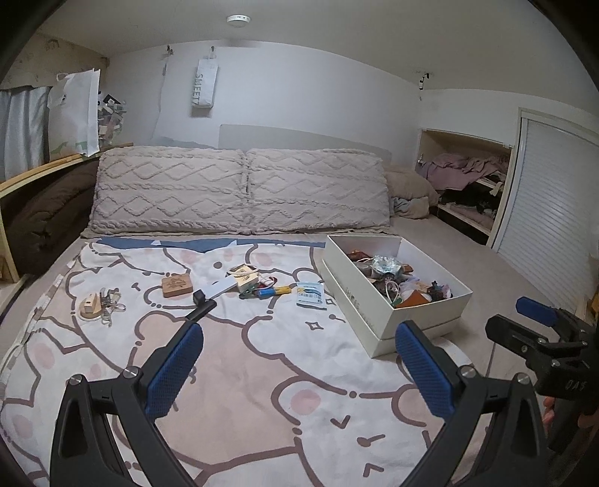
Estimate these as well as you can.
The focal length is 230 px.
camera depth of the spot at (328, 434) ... 0.25m
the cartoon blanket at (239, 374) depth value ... 0.32m
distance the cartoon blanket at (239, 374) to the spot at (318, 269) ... 0.39m
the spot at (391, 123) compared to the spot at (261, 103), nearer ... The spot at (261, 103)
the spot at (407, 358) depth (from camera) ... 0.09m
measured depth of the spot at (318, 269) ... 0.65m
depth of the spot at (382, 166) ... 1.05m
